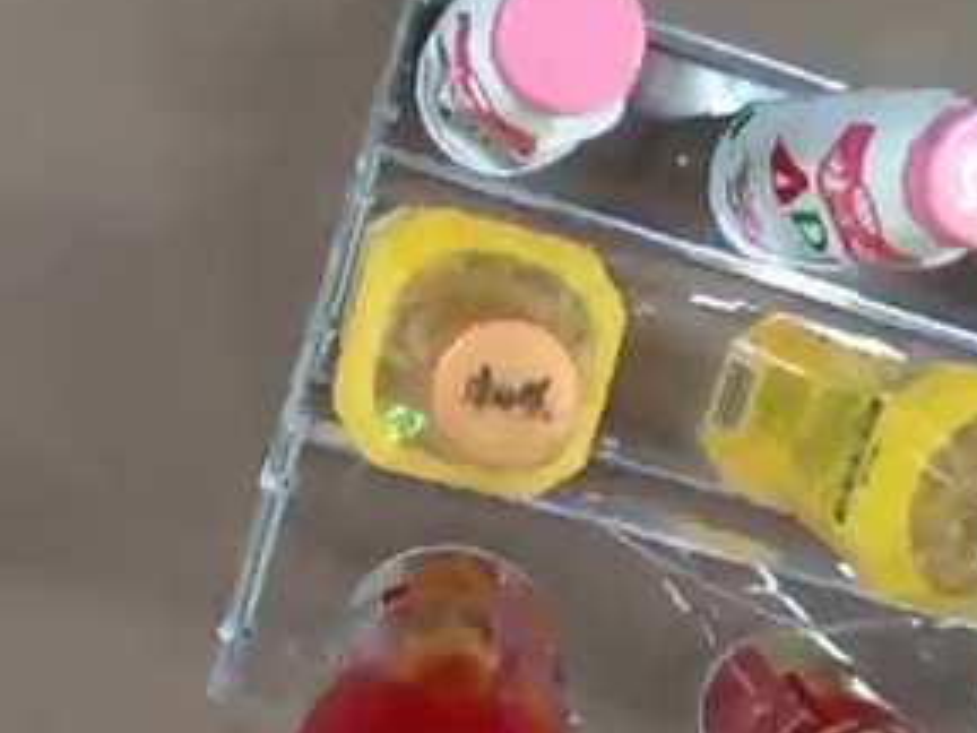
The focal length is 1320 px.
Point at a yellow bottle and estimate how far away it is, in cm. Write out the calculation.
Pixel: (958, 483)
Endpoints: (911, 602), (968, 365)
Size in the image = sqrt((968 - 911)^2 + (602 - 365)^2) = 244 px
Physical size ≈ 5.9 cm
Depth = focal length * physical size / size in the image = 1320 * 5.9 / 244 = 31.9 cm
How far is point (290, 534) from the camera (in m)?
0.566
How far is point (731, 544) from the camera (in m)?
0.404
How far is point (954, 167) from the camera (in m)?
0.360
